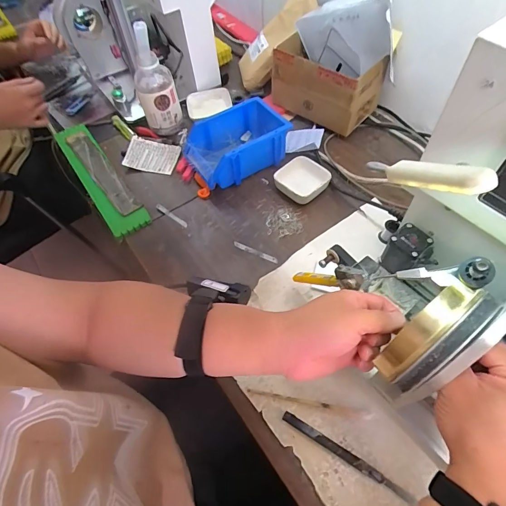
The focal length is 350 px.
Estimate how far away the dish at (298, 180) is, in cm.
64.5
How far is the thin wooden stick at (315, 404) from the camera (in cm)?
44.0
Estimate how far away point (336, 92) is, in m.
0.67
